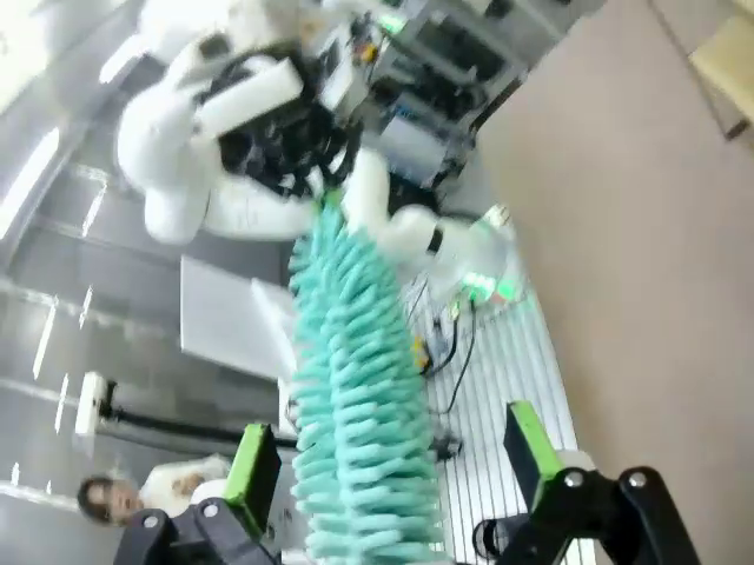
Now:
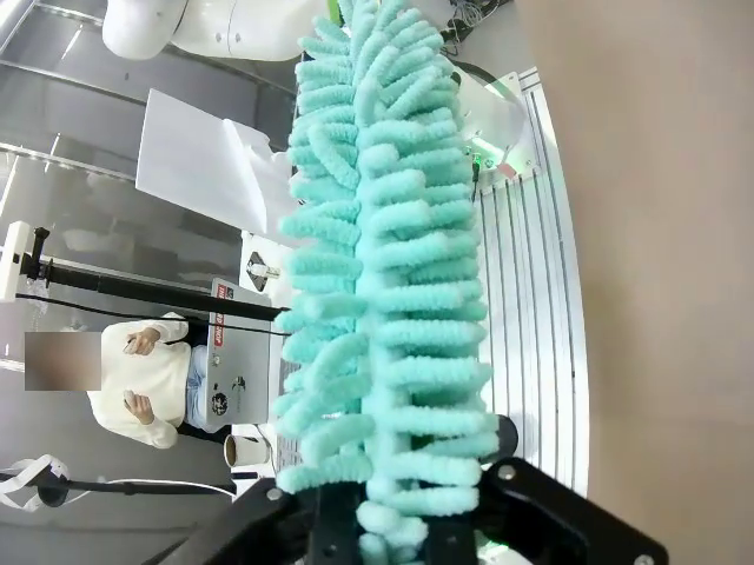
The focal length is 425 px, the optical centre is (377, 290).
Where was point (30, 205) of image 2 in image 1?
[69, 355]
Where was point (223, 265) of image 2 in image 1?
[261, 412]
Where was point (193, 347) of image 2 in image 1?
hidden
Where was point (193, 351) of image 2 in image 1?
hidden
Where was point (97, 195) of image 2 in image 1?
[134, 349]
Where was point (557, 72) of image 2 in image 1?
[522, 205]
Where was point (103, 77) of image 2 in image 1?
[131, 236]
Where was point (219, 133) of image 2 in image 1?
[248, 294]
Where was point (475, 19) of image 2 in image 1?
[464, 154]
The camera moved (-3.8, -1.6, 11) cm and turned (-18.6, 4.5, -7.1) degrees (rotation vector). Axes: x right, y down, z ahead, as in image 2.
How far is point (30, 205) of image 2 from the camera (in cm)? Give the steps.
Same point in image 1: (69, 355)
Lens distortion: too large to triangulate
Depth by eye: about 188.9 cm
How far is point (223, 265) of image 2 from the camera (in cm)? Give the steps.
Same point in image 1: (261, 412)
Lens distortion: too large to triangulate
Depth by eye: about 268.0 cm
